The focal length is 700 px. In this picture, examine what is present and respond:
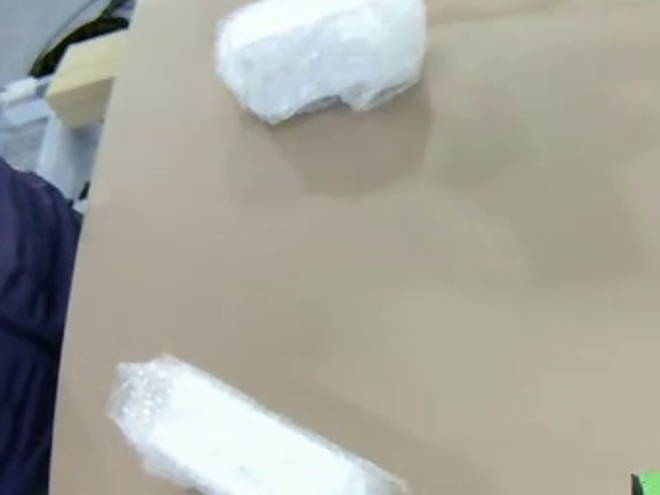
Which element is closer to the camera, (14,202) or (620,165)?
(620,165)

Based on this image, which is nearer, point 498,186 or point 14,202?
point 498,186

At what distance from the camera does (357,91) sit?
52.3cm

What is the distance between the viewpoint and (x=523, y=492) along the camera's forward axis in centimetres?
39.2

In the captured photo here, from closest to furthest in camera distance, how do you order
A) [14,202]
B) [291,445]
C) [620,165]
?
[291,445]
[620,165]
[14,202]

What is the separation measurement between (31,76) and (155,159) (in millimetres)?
1654

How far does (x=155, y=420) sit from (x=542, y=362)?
240mm

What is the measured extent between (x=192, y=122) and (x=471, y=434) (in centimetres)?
34.5

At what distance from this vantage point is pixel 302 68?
1.682ft

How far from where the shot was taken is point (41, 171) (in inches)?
69.22

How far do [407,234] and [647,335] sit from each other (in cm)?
17.8

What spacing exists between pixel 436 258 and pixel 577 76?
0.191 m

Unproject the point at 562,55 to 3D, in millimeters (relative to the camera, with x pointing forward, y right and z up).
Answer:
(530, 182, 158)

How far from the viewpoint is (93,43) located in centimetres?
173.8

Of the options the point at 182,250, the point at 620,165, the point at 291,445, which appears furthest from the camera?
the point at 182,250

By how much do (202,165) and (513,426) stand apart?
317 millimetres

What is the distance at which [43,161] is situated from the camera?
1754 millimetres

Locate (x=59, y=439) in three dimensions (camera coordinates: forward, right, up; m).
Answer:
(0.485, -0.205, -0.138)

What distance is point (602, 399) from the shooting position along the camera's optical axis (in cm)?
40.5

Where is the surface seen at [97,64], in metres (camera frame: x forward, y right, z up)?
(1.681, -0.594, 0.464)

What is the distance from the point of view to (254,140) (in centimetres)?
56.1

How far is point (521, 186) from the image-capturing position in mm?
485
